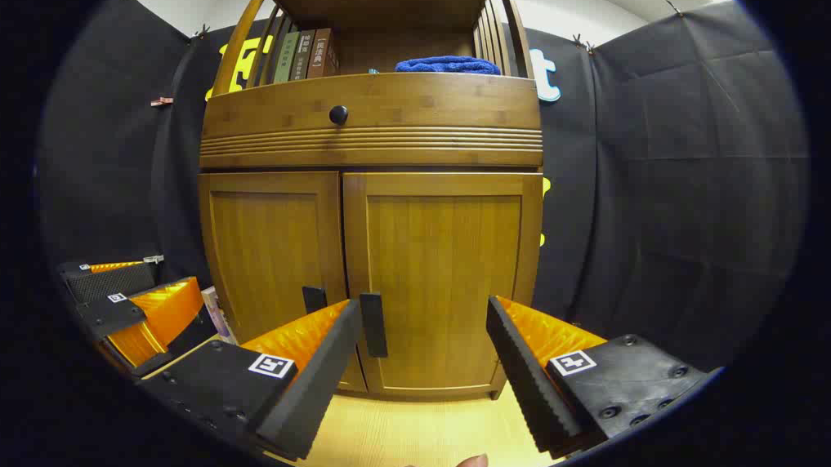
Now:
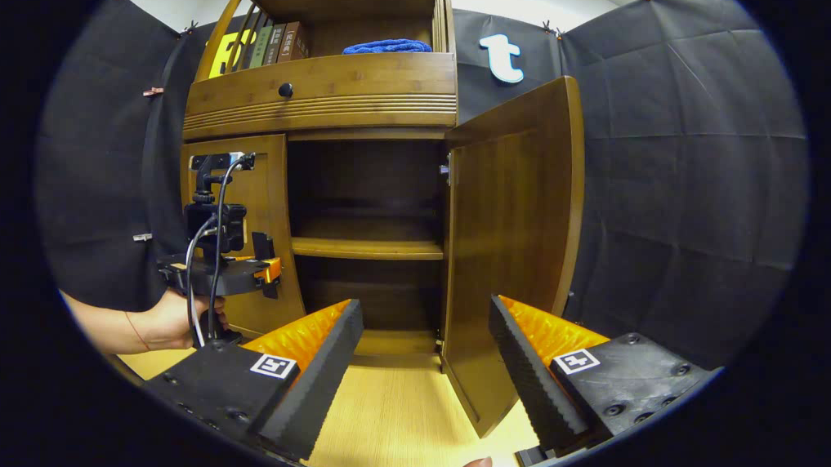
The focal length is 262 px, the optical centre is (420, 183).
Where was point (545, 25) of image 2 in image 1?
[576, 39]
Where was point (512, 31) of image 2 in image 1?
[545, 45]
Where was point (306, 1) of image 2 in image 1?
[336, 5]
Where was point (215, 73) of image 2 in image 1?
[235, 85]
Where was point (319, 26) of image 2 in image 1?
[346, 34]
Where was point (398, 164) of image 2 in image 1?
hidden
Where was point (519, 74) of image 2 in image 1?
[556, 92]
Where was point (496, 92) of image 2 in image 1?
hidden
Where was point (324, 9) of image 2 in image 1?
[357, 16]
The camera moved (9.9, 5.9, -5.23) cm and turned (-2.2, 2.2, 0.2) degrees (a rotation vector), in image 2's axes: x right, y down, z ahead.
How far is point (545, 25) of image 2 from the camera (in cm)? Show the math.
In image 1: (576, 39)
Lens distortion: too large to triangulate
Depth by eye: about 101.9 cm
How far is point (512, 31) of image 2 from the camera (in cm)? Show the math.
In image 1: (545, 45)
Lens distortion: too large to triangulate
Depth by eye: about 99.2 cm
